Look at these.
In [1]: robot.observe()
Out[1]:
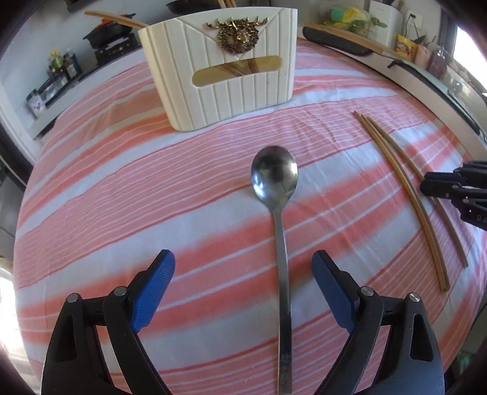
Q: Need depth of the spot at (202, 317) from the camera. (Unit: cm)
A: ~10.0 cm.
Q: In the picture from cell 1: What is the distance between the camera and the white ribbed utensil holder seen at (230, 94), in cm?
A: ~17.1 cm.
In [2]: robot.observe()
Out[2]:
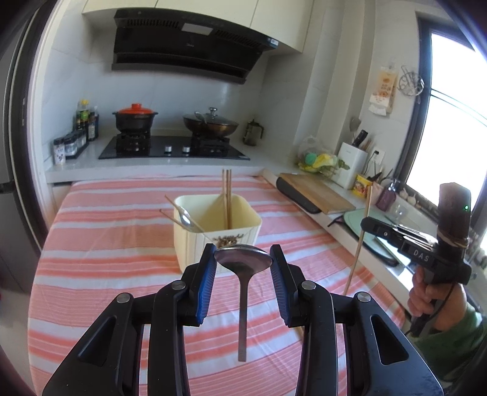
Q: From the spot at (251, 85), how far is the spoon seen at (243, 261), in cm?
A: ~143.0 cm.
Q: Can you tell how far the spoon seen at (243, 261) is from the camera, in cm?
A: ~10.8 cm.
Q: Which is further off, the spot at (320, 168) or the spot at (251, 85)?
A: The spot at (251, 85).
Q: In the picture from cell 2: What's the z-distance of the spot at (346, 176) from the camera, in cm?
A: ~95.0 cm.
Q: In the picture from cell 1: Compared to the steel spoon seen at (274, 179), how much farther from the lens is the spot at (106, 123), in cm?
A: ~9.2 cm.
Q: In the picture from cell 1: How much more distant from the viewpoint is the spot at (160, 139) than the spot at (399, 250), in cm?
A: ~7.7 cm.
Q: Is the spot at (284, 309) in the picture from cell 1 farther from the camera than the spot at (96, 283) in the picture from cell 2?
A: No.
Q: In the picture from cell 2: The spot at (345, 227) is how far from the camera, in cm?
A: ~55.8 cm.
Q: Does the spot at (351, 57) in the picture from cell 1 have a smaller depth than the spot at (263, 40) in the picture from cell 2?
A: Yes.
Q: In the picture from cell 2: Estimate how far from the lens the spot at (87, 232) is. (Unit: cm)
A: ~35.9 cm.
